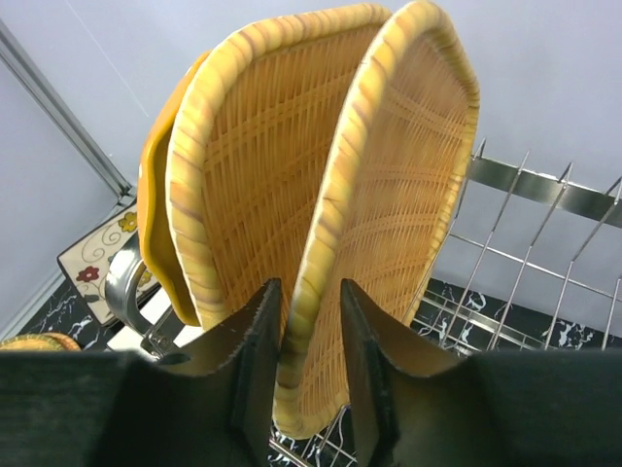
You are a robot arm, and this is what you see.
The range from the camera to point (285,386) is 13.6 cm.
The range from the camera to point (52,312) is 70.1 cm.
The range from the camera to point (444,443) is 4.1 cm.
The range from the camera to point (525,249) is 49.6 cm.
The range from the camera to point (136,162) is 77.6 cm.
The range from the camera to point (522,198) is 43.3 cm.
